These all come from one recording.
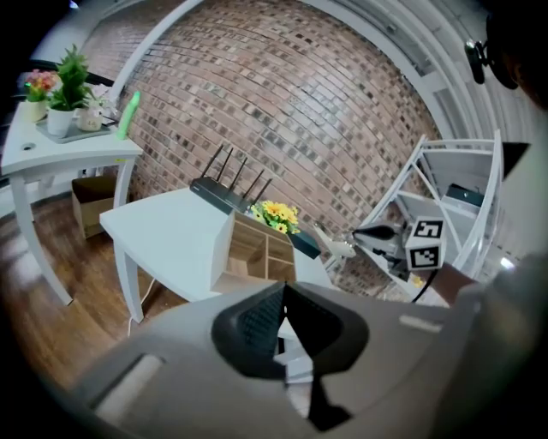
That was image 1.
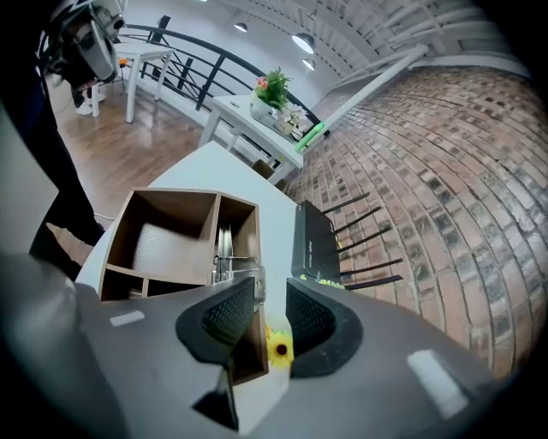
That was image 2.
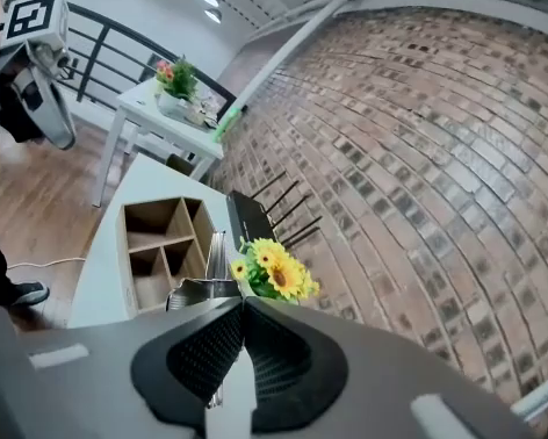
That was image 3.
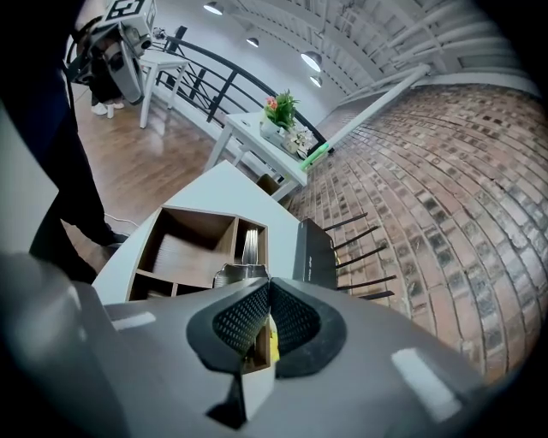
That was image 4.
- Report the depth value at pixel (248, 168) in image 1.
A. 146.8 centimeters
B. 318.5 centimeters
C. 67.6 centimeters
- C. 67.6 centimeters
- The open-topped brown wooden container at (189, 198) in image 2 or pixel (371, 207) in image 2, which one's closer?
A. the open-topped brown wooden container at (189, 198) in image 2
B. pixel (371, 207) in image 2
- A. the open-topped brown wooden container at (189, 198) in image 2
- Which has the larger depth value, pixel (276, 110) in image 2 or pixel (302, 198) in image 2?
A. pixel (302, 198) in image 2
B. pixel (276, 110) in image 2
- A. pixel (302, 198) in image 2
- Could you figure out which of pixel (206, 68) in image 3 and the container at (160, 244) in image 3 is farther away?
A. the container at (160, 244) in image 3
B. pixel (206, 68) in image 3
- B. pixel (206, 68) in image 3
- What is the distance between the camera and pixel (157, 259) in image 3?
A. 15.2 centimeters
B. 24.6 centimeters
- B. 24.6 centimeters
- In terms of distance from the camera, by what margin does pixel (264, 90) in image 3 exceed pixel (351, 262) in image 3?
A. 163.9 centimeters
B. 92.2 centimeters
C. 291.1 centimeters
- B. 92.2 centimeters
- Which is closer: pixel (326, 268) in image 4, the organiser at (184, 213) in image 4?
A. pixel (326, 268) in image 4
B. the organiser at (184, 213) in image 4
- B. the organiser at (184, 213) in image 4
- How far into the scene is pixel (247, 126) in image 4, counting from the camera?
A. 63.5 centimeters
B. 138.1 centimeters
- A. 63.5 centimeters
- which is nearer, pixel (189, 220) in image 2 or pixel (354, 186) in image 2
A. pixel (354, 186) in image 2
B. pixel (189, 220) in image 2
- B. pixel (189, 220) in image 2
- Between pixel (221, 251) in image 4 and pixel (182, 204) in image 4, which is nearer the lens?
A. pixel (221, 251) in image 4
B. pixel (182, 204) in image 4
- A. pixel (221, 251) in image 4
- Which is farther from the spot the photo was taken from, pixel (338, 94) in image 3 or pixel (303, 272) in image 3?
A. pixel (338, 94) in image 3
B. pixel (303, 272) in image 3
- A. pixel (338, 94) in image 3
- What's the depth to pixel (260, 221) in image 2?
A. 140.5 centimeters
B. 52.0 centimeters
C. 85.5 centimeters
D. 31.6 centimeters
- D. 31.6 centimeters
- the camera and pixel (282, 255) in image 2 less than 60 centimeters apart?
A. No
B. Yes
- B. Yes
